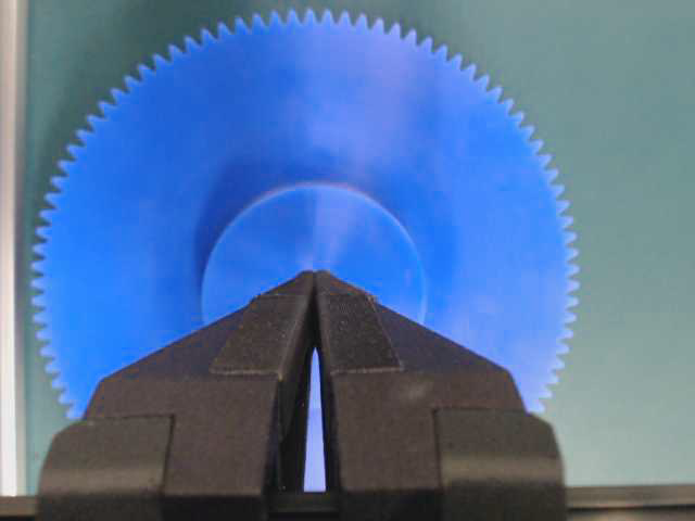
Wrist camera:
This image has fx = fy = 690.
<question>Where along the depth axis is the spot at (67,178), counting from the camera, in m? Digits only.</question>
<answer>0.198</answer>
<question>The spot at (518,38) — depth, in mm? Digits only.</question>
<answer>218</answer>
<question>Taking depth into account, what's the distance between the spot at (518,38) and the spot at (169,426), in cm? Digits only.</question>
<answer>17.7</answer>
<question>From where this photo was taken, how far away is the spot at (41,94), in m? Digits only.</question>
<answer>0.207</answer>
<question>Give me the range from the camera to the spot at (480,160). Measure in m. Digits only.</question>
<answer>0.208</answer>
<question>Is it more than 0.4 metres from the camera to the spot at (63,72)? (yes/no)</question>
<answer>No</answer>
